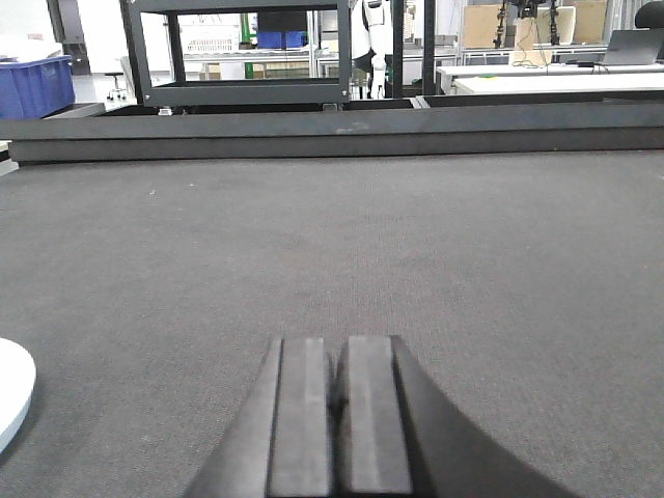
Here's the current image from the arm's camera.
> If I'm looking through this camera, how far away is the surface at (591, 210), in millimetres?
about 651 mm
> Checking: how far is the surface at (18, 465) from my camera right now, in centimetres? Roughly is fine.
about 30 cm
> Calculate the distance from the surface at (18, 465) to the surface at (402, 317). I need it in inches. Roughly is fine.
about 11 in
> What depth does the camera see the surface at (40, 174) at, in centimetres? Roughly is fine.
about 97 cm
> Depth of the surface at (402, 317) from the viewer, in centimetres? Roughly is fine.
about 44 cm
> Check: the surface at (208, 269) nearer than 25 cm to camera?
no
